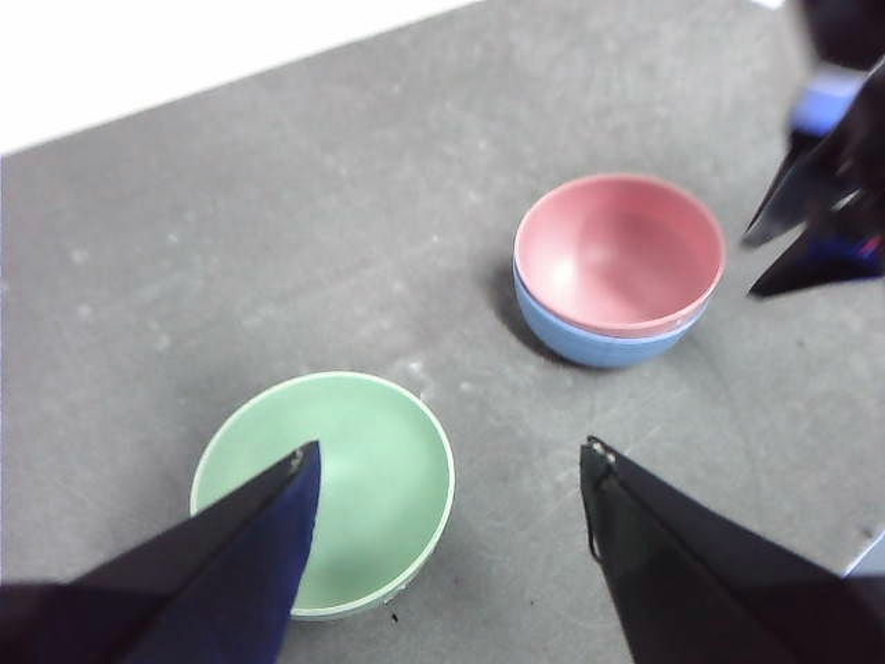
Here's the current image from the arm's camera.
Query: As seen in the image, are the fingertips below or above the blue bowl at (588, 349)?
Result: In the image, the fingertips are below the blue bowl at (588, 349).
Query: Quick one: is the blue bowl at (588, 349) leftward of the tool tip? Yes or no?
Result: no
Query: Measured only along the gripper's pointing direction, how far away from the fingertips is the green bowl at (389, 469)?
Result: I'd say 9.8 inches.
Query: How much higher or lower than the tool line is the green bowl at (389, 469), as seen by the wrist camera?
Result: That's 6.4 inches down, gripper frame.
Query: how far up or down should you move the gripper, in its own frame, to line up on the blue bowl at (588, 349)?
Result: Shift 4.0 inches down.
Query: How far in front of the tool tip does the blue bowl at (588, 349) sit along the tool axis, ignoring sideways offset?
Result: Around 12.3 inches forward.
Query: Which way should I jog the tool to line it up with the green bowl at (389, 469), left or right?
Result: Left!
